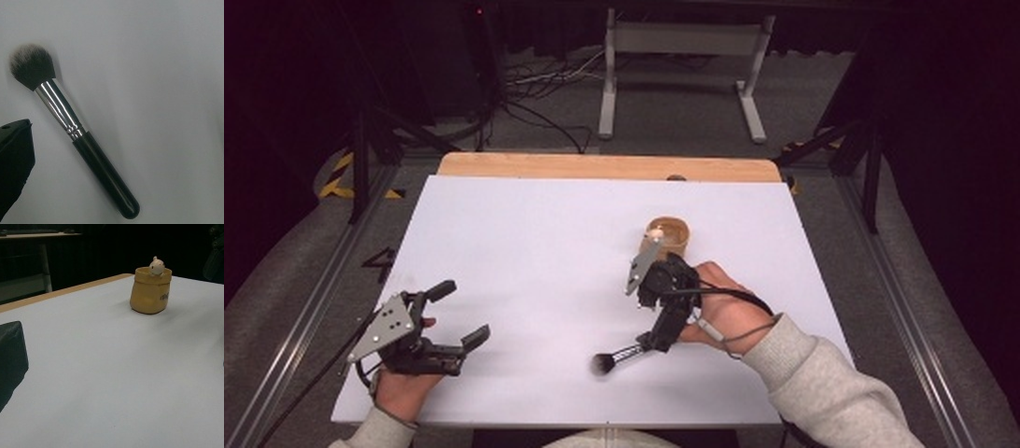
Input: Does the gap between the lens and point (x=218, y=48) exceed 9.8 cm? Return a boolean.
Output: True
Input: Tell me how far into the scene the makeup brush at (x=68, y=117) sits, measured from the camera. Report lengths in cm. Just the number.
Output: 16.4
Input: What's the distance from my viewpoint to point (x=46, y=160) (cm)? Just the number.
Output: 16.9
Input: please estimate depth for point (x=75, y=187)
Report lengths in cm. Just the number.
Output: 17.1
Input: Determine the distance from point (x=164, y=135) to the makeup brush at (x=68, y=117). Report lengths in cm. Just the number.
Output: 8.6
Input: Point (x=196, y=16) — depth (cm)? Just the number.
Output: 19.0
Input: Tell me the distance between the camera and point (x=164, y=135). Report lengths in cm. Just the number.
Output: 18.1
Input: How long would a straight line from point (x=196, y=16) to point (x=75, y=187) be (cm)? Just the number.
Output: 19.1
